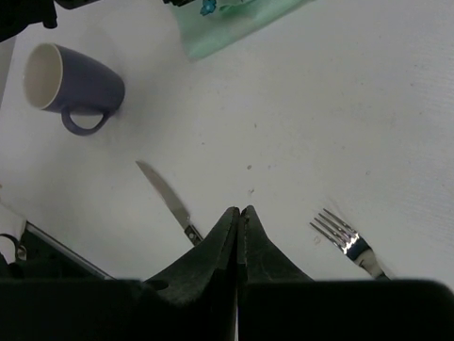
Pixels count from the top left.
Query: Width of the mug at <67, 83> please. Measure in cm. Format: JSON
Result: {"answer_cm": 8.2}
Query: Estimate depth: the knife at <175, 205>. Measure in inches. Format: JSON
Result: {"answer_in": 18.1}
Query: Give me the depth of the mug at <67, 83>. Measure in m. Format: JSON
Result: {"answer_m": 0.429}
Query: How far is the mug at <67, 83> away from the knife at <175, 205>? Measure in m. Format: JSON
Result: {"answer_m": 0.190}
